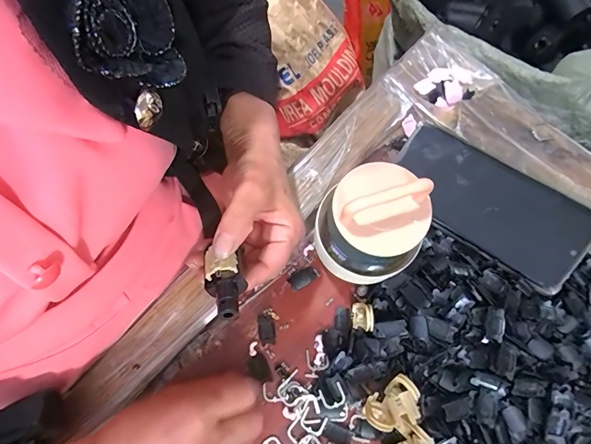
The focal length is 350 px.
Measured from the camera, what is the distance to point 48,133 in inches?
5.80

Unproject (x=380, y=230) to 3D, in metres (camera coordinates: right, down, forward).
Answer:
(0.052, 0.005, 0.213)

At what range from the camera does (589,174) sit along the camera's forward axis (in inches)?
11.61

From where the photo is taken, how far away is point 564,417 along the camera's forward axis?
0.801ft

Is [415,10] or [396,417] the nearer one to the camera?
[396,417]

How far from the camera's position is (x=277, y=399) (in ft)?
0.939

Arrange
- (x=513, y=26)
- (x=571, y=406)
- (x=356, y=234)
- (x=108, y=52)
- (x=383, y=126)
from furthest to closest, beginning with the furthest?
(x=513, y=26) → (x=383, y=126) → (x=571, y=406) → (x=356, y=234) → (x=108, y=52)

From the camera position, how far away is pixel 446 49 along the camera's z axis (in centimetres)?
35.2

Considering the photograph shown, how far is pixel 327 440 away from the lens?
27.6cm

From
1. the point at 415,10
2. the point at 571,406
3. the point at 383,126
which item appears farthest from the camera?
the point at 415,10

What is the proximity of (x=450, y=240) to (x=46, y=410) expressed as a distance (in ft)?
1.100

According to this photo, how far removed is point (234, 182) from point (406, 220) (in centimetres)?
12.0

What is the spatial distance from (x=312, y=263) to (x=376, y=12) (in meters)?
0.661

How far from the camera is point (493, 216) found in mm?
293

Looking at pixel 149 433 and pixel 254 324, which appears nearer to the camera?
pixel 149 433

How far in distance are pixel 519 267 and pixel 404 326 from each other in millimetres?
107

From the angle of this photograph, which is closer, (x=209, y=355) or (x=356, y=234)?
(x=356, y=234)

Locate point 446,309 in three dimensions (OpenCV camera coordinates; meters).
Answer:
(0.119, 0.070, 0.278)

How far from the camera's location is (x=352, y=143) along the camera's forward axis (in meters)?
0.329

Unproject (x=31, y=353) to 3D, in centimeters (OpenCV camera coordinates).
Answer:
(-17.8, 8.8, 23.7)

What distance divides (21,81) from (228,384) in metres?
0.209

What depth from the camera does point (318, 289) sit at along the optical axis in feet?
1.013

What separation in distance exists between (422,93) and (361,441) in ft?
1.029
